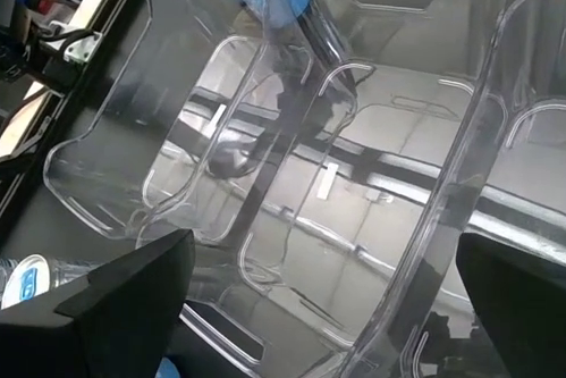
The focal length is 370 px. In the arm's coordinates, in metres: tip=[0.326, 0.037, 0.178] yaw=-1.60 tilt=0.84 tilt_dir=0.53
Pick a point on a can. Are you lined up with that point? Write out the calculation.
Can: pixel (40, 274)
Going straight down, the gripper lands at: (408, 267)
Error right in the picture ≈ -0.242 m
Error up in the picture ≈ 0.000 m
Picture right, in the arm's axes = (cos(yaw), sin(yaw)) = (cos(-1.60), sin(-1.60)) = (-0.029, -1.000)
Picture up, in the arm's axes = (-sin(yaw), cos(yaw)) = (1.000, -0.029)
Move = error right * picture right + error up * picture up = -0.242 * (-0.029, -1.000) + 0.000 * (1.000, -0.029) = (0.007, 0.242) m
Target = tip + move = (0.326, 0.037) + (0.007, 0.242) = (0.333, 0.279) m
Length of the move = sqrt(0.007^2 + 0.242^2) = 0.242 m
Lined up (within 0.02 m)? 0.242 >= 0.02, so no
